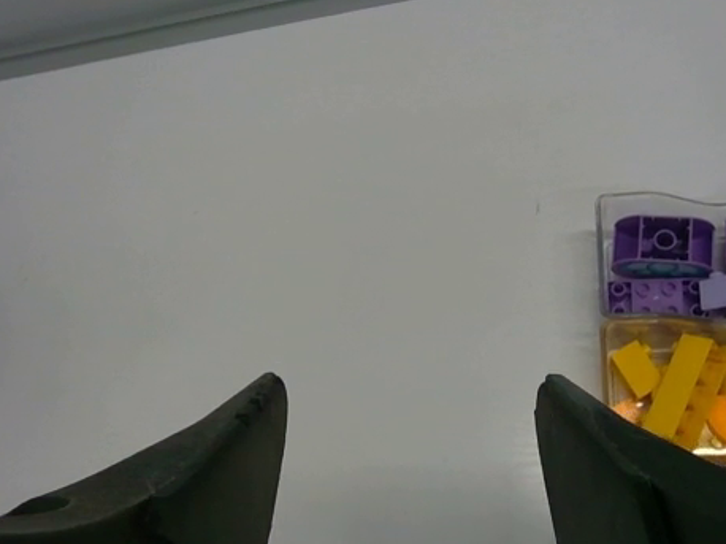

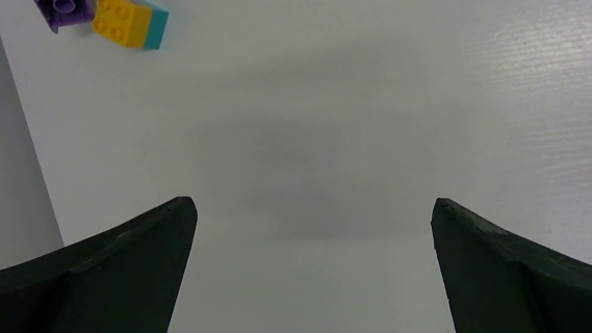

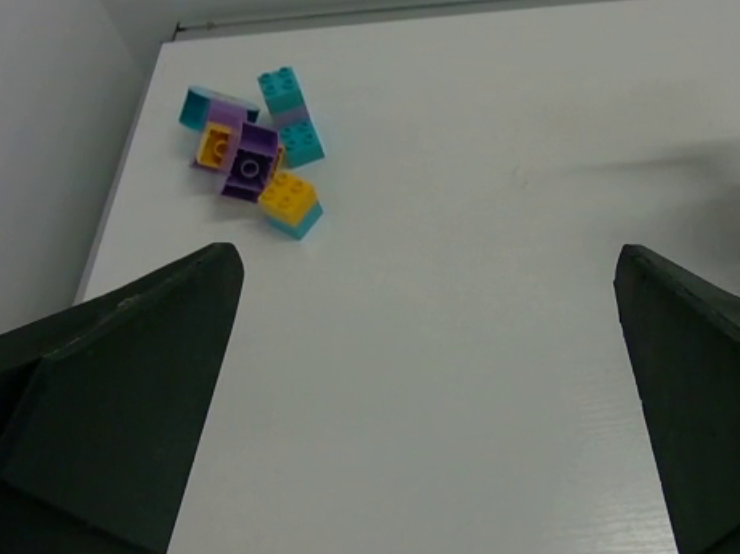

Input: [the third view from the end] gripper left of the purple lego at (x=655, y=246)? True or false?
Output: True.
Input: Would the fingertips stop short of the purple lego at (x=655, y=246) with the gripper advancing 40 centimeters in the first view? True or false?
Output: False.
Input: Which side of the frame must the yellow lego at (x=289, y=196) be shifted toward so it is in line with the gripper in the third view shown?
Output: right
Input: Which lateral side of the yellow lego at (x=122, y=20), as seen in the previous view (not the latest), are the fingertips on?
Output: right
